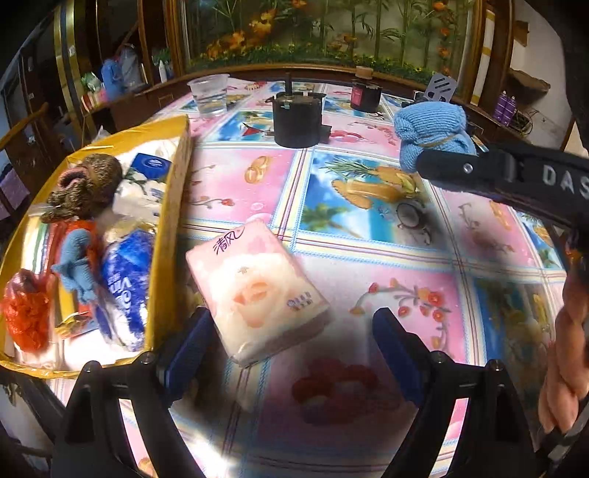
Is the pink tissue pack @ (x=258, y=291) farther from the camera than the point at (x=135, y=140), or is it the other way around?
point at (x=135, y=140)
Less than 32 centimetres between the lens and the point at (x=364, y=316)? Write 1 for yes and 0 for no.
1
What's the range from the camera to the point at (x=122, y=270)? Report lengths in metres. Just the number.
0.107
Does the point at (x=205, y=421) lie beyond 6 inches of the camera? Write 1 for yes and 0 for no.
0
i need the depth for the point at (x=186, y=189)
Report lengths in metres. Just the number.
0.209
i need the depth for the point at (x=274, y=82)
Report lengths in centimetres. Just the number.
53.3
